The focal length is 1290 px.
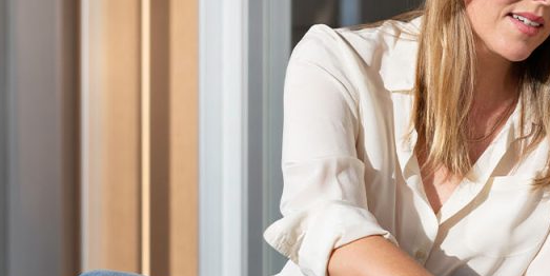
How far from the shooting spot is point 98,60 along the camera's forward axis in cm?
447

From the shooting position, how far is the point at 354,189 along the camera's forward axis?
5.80 ft

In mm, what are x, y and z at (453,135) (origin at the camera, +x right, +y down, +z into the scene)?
(263, -4, 1893)

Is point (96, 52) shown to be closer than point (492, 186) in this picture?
No

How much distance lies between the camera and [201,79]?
3.53 meters

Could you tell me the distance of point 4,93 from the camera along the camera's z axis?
210 inches

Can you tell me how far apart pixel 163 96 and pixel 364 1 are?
2.58ft

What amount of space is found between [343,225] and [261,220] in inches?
64.4

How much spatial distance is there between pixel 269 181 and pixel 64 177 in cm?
162

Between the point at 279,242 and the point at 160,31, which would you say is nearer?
the point at 279,242

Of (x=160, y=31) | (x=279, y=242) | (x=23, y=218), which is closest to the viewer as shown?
(x=279, y=242)

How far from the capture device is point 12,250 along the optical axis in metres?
5.26

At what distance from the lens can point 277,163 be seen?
3.31 metres

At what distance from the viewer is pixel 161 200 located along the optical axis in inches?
155

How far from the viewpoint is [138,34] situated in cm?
405

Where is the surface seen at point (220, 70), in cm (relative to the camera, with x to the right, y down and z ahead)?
(-14, -18, 344)

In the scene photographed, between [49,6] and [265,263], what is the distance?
199cm

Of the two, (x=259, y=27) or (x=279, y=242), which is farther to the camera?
(x=259, y=27)

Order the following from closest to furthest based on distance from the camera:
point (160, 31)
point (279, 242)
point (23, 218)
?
point (279, 242) → point (160, 31) → point (23, 218)

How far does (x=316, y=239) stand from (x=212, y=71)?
183 centimetres

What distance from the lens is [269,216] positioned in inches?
130

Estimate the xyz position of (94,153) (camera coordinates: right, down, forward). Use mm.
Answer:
(-616, 52, 4525)

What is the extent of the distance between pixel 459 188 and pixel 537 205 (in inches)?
4.7
